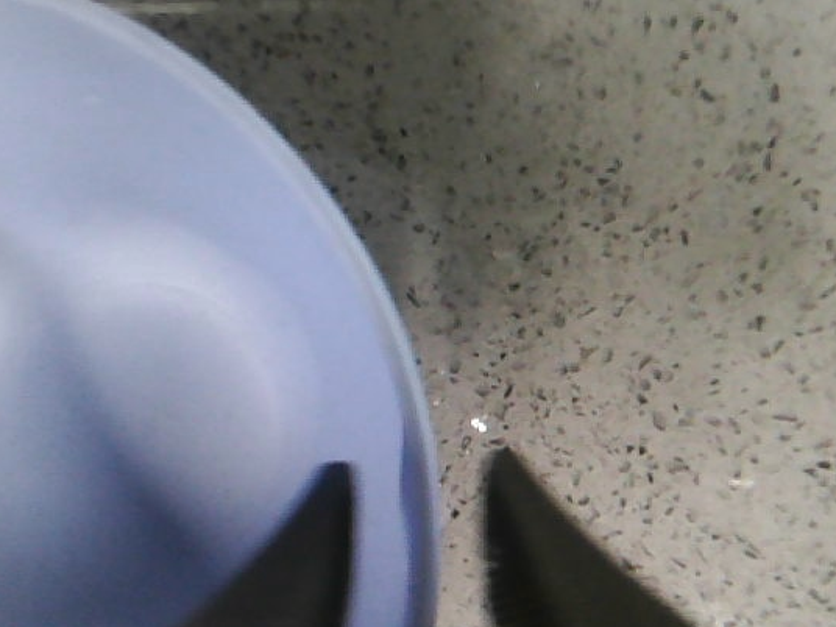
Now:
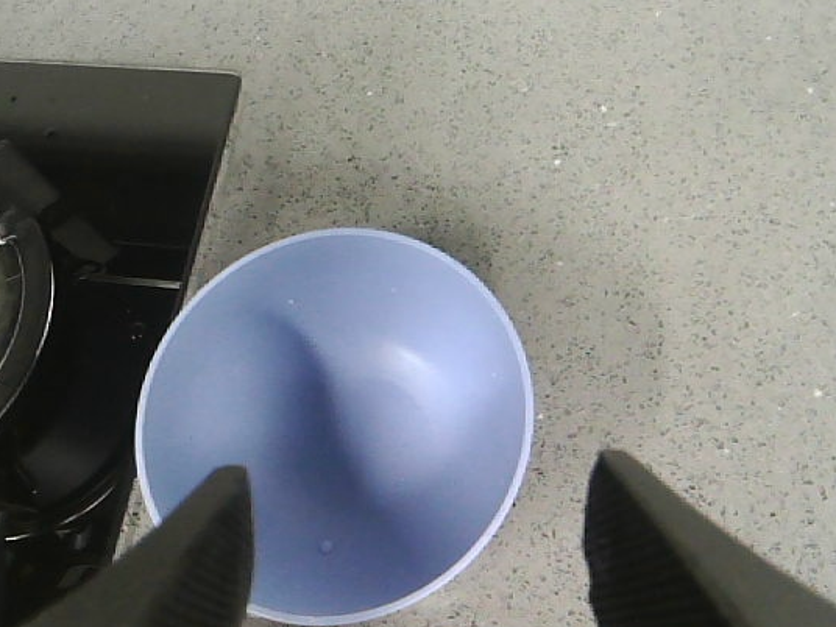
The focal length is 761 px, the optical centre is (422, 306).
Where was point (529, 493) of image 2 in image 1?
hidden
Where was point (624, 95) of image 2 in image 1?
out of view
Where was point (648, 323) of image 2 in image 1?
[744, 93]
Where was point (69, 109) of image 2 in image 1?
out of view
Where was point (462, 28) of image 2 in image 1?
out of view
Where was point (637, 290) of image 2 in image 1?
[722, 17]
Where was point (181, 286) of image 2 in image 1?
out of view
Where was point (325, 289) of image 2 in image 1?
out of view
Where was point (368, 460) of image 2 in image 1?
[159, 456]
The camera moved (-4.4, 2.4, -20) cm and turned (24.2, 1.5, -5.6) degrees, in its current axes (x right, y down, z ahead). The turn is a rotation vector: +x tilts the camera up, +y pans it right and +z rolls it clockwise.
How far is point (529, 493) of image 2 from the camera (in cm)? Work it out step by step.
Same point in image 1: hidden, so can't triangulate
Estimated depth ≈ 33.6 cm
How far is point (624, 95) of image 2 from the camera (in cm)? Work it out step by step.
Same point in image 1: out of view, so can't triangulate
Estimated depth ≈ 41.0 cm
